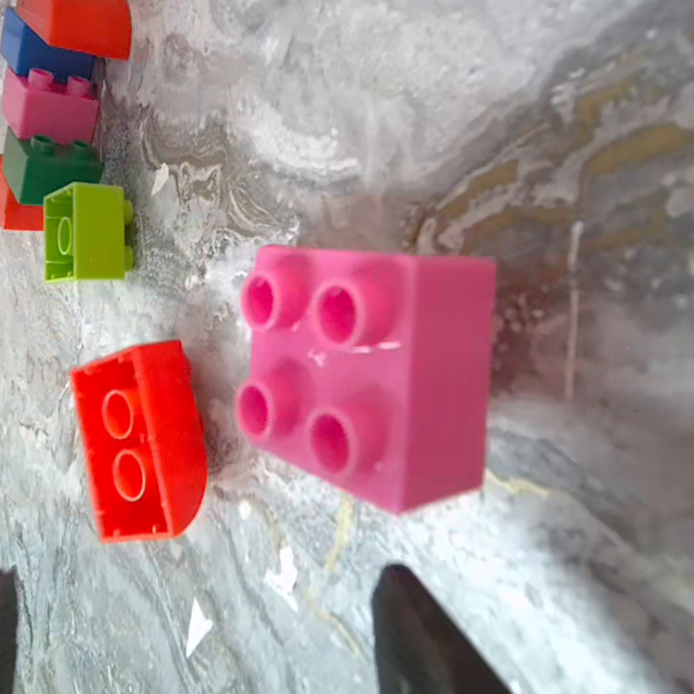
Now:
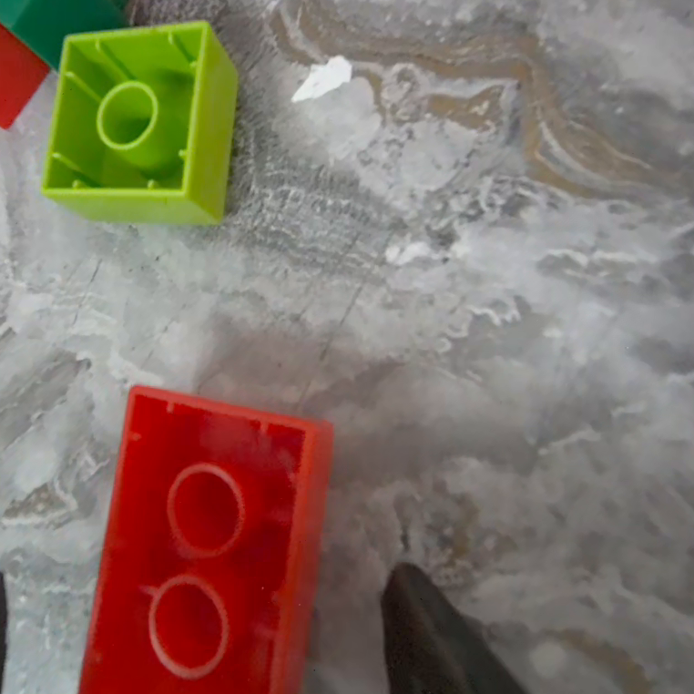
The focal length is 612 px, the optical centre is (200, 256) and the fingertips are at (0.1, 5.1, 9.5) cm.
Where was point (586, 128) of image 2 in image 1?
[245, 191]
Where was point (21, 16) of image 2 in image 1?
[20, 196]
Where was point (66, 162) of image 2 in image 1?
[51, 264]
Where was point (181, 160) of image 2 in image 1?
[73, 258]
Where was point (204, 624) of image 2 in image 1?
[136, 473]
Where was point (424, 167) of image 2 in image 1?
[194, 228]
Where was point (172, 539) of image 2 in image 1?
[109, 433]
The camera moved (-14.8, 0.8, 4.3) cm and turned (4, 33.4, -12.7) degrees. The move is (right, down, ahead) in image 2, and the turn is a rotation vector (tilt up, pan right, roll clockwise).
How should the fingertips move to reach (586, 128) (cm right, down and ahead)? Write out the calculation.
In image 1: (245, 191)
Lens distortion: small
Corrected for the turn = (245, 191) rotated by (-4, -33.4, 12.7) degrees = (-127, 198)
Shift in x = -127 - 586 = -713 px
Pixels from centre = -127 - 200 = -327 px
Depth = (focal length * move right - pixels from centre * move ahead) / shift = (612 * (-14.8) - (-327) * 4.3) / (-713) = (-9057.6 - (-1406.1)) / (-713) = -7651.5 / (-713) = 10.7 cm
Right of the camera = (x - centre x) * depth / focal length = (586 - 200) * 10.7 / 612 = 6.7 cm
Down from the camera = (y - centre y) * depth / focal length = (128 - 256) * 10.7 / 612 = -2.2 cm
Offset = (right, down, depth) - fingertips = (6.7, -2.2, 10.7) - (0.1, 5.1, 9.5) = (6.6, -7.3, 1.2) cm
Is that point where the fingertips would close? no
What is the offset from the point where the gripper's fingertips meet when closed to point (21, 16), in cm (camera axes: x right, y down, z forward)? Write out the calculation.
In image 1: (20, 196)
Lens distortion: small
Corrected for the turn = (20, 196) rotated by (-4, -33.4, 12.7) degrees = (-488, 114)
Shift in x = -488 - 21 = -509 px
Pixels from centre = -488 - 200 = -688 px
Depth = (focal length * move right - pixels from centre * move ahead) / shift = (612 * (-14.8) - (-688) * 4.3) / (-509) = (-9057.6 - (-2958.4)) / (-509) = -6099.2 / (-509) = 12.0 cm
Right of the camera ≈ -3.5 cm
Down from the camera ≈ -4.4 cm
Offset = (right, down, depth) - fingertips = (-3.5, -4.4, 12.0) - (0.1, 5.1, 9.5) = (-3.6, -9.5, 2.5) cm
Is that point where the fingertips would close? no
